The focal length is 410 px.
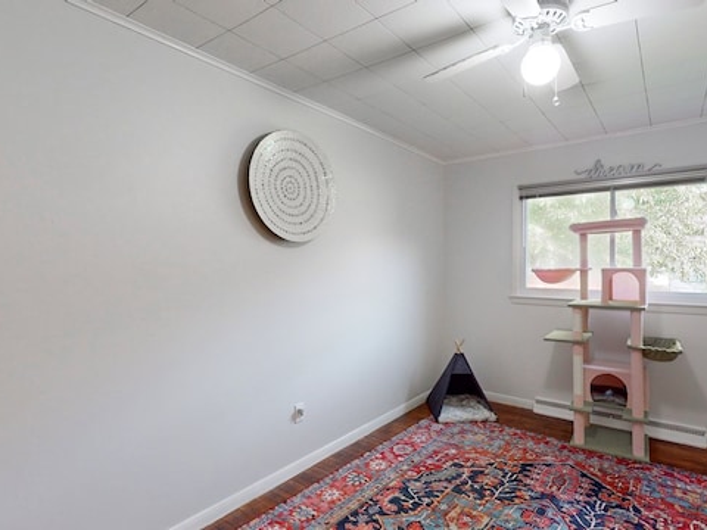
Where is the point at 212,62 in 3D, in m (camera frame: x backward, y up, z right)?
(-2.09, 1.00, -0.68)

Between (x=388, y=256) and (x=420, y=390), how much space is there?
1307 mm

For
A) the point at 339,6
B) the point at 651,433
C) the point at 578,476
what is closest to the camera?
the point at 339,6

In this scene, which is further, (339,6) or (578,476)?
(578,476)

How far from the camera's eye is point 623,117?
263 centimetres

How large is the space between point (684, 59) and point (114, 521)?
10.8 ft

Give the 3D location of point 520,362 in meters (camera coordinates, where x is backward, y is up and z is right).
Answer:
(-3.43, -0.85, 1.46)

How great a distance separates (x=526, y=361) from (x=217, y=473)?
2.52 metres

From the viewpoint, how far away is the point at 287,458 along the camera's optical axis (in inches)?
97.1

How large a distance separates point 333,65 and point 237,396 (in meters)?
1.78

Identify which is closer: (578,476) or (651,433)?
(578,476)

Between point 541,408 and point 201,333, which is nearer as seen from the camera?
point 201,333

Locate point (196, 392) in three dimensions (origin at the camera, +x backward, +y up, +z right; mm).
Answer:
(-2057, -613, -741)

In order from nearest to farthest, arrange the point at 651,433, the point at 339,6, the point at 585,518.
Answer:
the point at 339,6 → the point at 585,518 → the point at 651,433

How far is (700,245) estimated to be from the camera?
268cm

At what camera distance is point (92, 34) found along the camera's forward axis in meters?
1.72

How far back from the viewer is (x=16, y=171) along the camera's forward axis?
1559mm

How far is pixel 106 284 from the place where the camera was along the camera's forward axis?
1.77 meters

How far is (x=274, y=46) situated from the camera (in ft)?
6.38

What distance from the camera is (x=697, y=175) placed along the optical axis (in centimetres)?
262

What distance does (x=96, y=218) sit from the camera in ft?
5.71

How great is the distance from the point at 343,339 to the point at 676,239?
252cm

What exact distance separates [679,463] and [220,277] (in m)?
2.98
